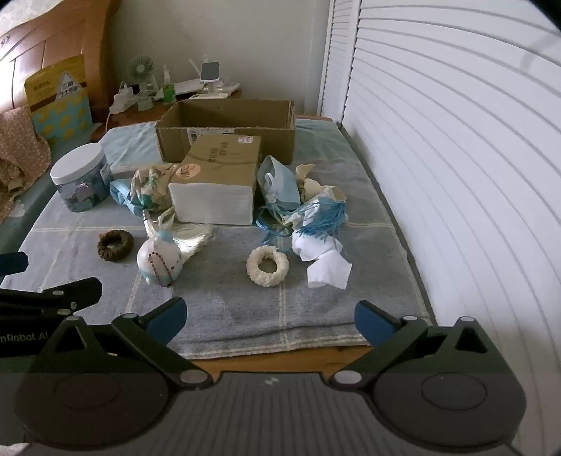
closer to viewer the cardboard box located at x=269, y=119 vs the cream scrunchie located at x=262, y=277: cream scrunchie
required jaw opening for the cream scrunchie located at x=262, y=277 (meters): 0.044
